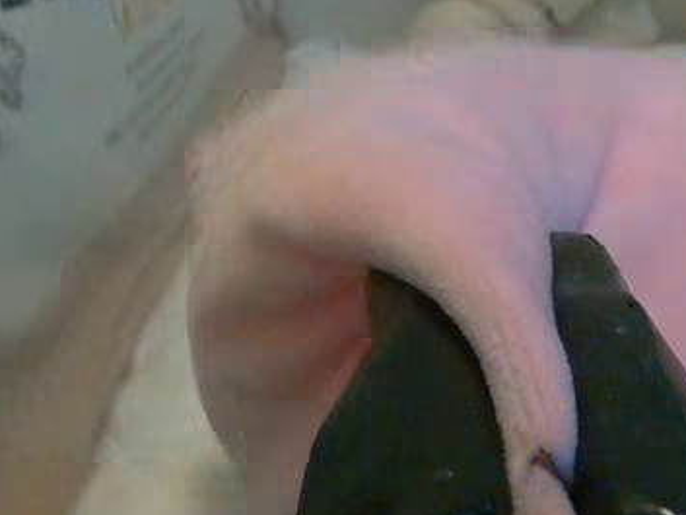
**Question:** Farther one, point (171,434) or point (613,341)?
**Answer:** point (171,434)

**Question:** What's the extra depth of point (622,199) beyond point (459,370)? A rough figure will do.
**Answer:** ~5 centimeters

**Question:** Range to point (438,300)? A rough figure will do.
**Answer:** ~7 centimeters

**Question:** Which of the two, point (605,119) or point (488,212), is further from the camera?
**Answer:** point (605,119)

